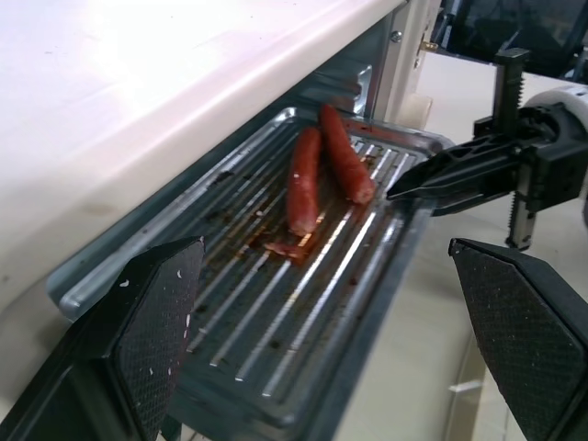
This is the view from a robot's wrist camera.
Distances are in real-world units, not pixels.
* **line length point (236, 284) to point (297, 142):** 0.111 m.
* **d(point (211, 292), point (256, 185)):** 0.082 m.
* **point (359, 309) depth (from camera):** 0.166 m.
* **camera-to-point (555, 136) distance:** 0.186 m.
* **farther of point (297, 142) and point (236, 284):** Point (297, 142).
* **est. distance point (555, 136) to point (400, 249):** 0.101 m.
* **less depth (point (256, 185) vs point (400, 249)):** Point (400, 249).
